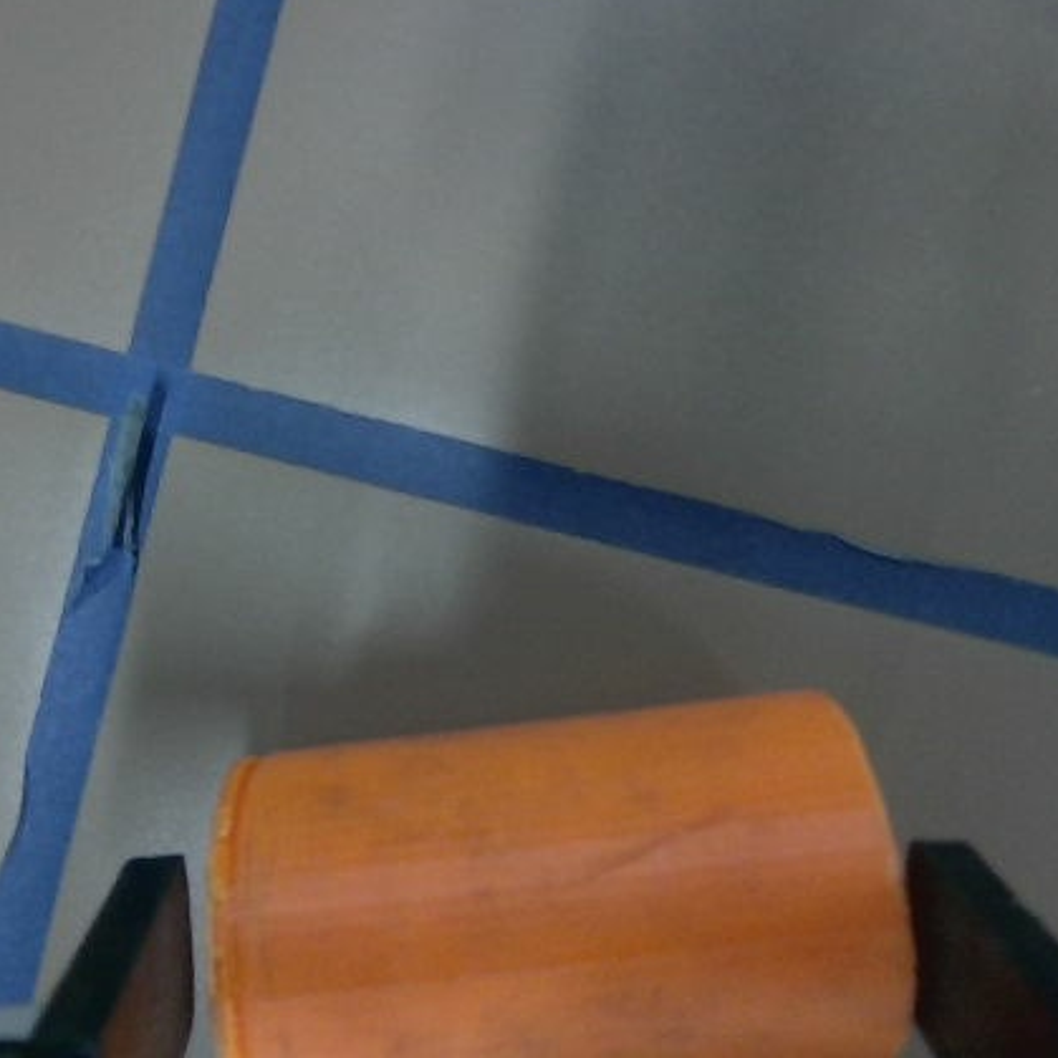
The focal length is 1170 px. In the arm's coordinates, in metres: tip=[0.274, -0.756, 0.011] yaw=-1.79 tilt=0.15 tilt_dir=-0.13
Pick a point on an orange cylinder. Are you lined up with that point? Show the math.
Orange cylinder: pixel (556, 842)
Going straight down, the gripper lands at: (537, 876)
Offset right in the picture ~ 0.001 m
Offset up in the picture ~ 0.010 m
Picture right, in the arm's axes = (cos(yaw), sin(yaw)) = (cos(-1.79), sin(-1.79)) = (-0.217, -0.976)
Picture up, in the arm's axes = (-sin(yaw), cos(yaw)) = (0.976, -0.217)
Move = offset right * picture right + offset up * picture up = 0.001 * (-0.217, -0.976) + 0.010 * (0.976, -0.217) = (0.010, -0.003) m
Target = tip + move = (0.274, -0.756) + (0.010, -0.003) = (0.284, -0.759) m
Length of the move = sqrt(0.010**2 + (-0.003)**2) = 0.010 m
Lined up (within 0.02 m)? 0.010 < 0.02, so yes
